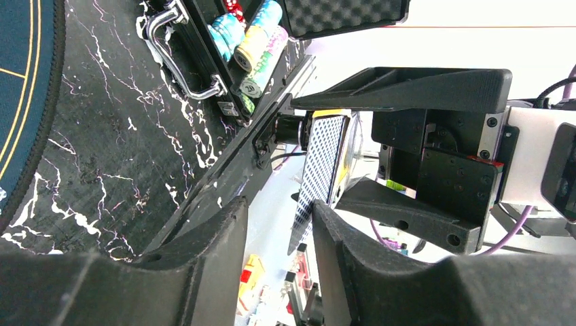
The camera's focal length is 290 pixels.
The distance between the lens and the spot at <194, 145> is 0.40 m.
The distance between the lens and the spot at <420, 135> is 0.21 m.
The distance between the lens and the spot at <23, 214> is 0.22 m.
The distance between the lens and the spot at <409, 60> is 0.72 m.
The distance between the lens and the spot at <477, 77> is 0.15 m.
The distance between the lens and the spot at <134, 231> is 0.32 m.
